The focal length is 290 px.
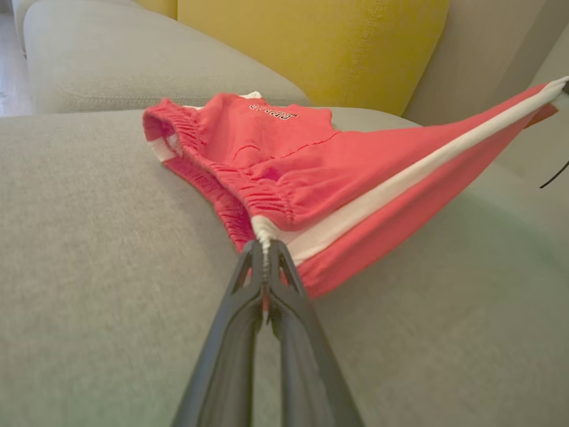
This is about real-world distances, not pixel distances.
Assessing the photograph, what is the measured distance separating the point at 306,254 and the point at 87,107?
18.84 inches

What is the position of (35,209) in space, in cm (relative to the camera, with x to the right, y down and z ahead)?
(-14.8, -0.3, 15.9)

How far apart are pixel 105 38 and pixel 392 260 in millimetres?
760

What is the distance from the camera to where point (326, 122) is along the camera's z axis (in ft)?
0.86

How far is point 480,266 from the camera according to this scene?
0.790 feet

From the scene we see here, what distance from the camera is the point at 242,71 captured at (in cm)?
65.9

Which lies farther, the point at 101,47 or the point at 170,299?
the point at 101,47

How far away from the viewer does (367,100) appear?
2.556 ft

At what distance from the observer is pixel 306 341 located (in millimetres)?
66

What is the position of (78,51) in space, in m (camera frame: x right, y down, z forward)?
(-0.398, -0.316, 0.532)

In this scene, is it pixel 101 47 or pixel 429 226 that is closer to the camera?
pixel 429 226

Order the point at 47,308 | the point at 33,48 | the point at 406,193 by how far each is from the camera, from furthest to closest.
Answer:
1. the point at 33,48
2. the point at 406,193
3. the point at 47,308

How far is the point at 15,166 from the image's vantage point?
0.609ft

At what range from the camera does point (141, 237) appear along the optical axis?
162 millimetres

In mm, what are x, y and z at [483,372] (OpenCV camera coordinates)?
(115, 92, 167)

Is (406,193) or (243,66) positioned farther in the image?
(243,66)

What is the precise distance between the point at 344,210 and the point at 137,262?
111mm

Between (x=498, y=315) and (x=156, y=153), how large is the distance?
279mm

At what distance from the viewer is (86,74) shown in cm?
46.4

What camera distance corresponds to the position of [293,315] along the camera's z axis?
73 millimetres

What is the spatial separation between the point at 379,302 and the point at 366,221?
6.3 cm

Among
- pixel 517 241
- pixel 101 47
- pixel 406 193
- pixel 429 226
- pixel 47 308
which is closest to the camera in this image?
pixel 47 308

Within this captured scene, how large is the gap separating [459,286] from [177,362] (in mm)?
197
